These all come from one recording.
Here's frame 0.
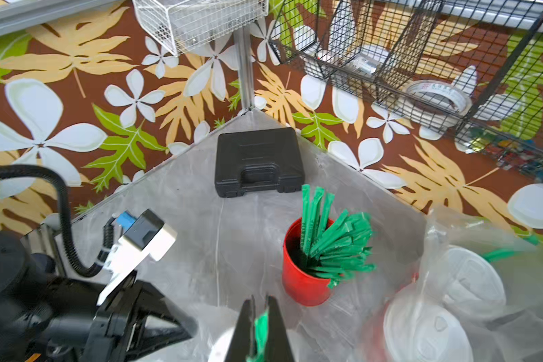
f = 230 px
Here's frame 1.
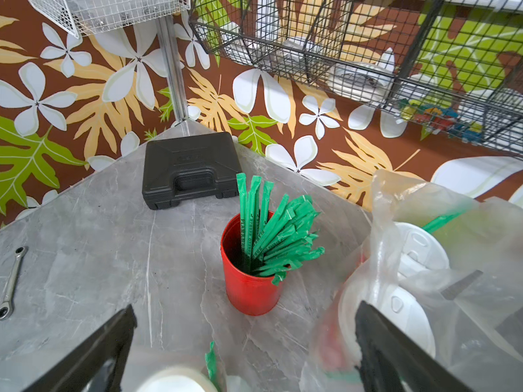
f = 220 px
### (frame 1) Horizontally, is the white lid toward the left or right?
left

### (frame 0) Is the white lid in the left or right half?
right

